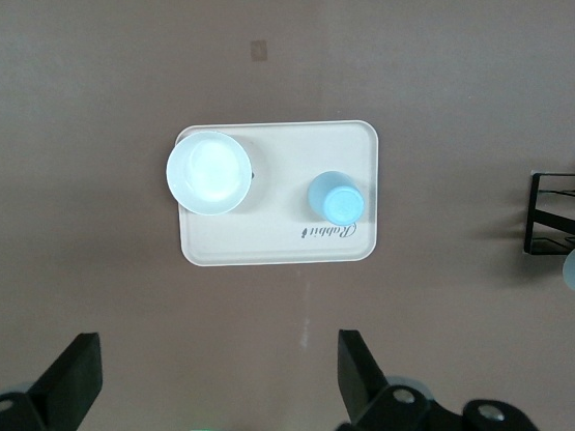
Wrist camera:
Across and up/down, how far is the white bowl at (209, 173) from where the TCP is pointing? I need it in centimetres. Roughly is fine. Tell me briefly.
About 5 centimeters to the left and 4 centimeters up.
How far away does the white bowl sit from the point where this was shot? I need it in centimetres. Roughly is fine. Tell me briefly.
60 centimeters, roughly.
